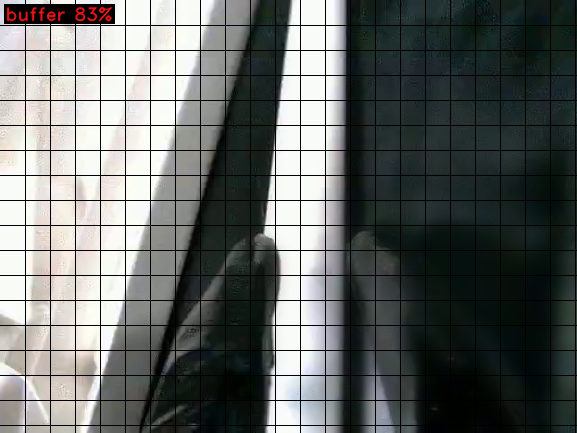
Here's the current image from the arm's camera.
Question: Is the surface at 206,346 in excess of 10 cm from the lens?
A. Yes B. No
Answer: B. No

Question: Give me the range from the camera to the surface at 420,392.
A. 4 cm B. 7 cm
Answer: B. 7 cm

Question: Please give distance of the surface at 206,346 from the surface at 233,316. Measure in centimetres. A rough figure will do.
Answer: 1 cm.

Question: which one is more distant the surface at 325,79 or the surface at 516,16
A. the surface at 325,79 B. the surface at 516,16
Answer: A. the surface at 325,79

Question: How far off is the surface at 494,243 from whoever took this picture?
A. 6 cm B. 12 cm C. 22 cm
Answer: B. 12 cm

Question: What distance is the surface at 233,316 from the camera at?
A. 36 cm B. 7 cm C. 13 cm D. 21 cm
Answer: B. 7 cm

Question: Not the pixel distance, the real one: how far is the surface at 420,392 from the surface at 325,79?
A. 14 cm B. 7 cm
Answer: A. 14 cm

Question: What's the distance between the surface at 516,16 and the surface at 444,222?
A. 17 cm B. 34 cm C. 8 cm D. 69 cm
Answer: C. 8 cm

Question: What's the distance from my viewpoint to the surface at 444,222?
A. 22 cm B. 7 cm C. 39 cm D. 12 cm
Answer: D. 12 cm

